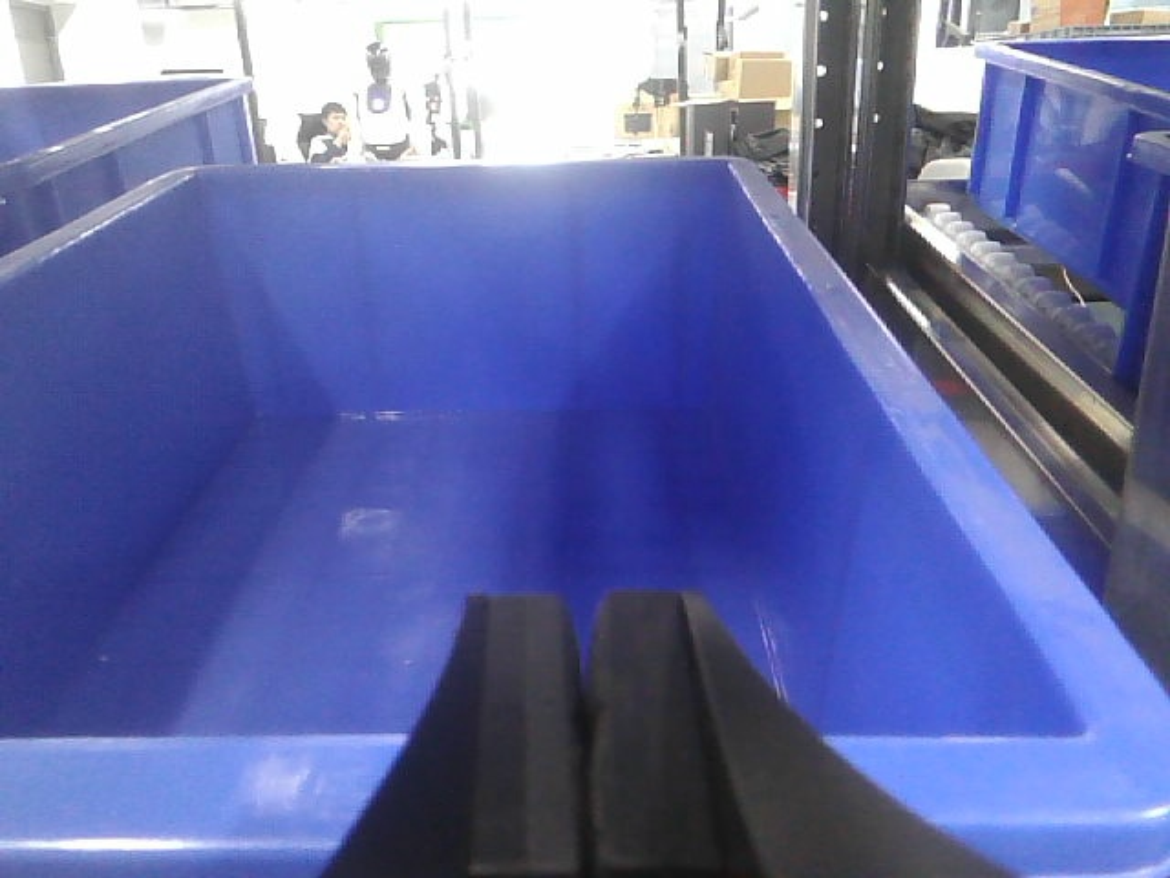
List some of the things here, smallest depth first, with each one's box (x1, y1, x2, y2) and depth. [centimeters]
blue plastic bin: [0, 159, 1170, 878], 59.2 cm
blue plastic bin: [0, 77, 256, 254], 64.1 cm
blue plastic bin: [971, 37, 1170, 386], 80.6 cm

